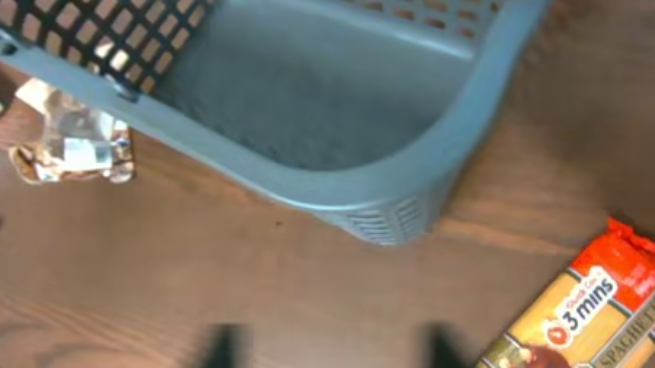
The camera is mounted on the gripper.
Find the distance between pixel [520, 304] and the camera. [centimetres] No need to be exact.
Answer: Looks like 41 centimetres.
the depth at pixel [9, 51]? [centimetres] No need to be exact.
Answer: Estimated at 27 centimetres.
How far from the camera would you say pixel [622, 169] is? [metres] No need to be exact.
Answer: About 0.43 metres.
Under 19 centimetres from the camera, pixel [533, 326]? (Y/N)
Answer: N
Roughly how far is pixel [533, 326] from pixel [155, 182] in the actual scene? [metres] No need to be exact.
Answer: It comes to 0.43 metres.
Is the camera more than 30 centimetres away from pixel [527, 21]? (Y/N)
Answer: N
